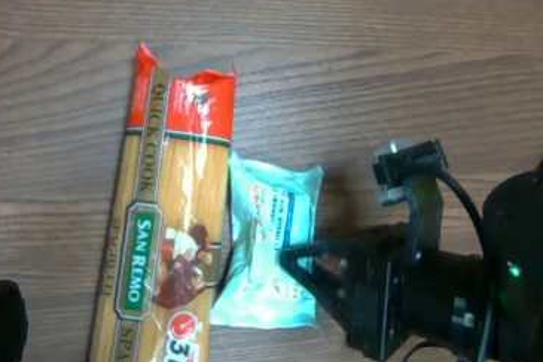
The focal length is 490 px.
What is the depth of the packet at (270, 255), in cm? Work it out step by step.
True size ≈ 12.6 cm
Edge pixels: (261, 328), (282, 167)
Size in the image = sqrt((282 - 261)^2 + (328 - 167)^2) = 162 px
Depth = focal length * true size / size in the image = 490 * 12.6 / 162 = 38.1 cm
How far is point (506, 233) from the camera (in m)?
0.227
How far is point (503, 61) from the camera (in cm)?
48.5
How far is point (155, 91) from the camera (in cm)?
36.9
